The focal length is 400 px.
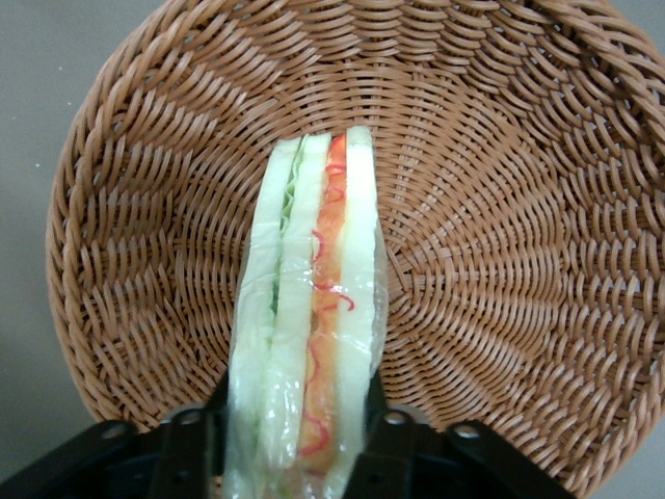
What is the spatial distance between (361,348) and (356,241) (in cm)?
4.0

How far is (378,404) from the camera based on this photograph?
126 mm

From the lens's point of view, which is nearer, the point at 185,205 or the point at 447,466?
the point at 447,466

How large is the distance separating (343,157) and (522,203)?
0.101 m

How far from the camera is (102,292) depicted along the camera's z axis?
193 mm

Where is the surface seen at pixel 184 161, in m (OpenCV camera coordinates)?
(-0.077, -0.048, 0.205)

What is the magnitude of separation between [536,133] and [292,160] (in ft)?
0.405

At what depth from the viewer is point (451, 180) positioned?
208mm

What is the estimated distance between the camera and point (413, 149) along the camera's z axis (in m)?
0.207

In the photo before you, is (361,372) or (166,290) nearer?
(361,372)

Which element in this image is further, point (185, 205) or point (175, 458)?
point (185, 205)

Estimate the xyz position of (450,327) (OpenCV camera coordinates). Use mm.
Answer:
(64, 41, 224)

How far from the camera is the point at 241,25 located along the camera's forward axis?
16.7 centimetres

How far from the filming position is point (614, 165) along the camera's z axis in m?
0.183

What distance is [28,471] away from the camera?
0.094 meters

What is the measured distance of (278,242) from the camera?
0.155 m

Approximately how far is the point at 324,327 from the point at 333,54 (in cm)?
13.4
